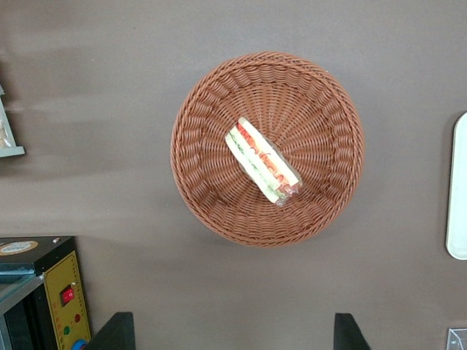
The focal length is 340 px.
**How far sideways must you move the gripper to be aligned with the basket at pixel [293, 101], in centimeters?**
6.3 cm right

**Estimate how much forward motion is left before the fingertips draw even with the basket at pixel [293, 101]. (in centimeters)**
39.8 cm

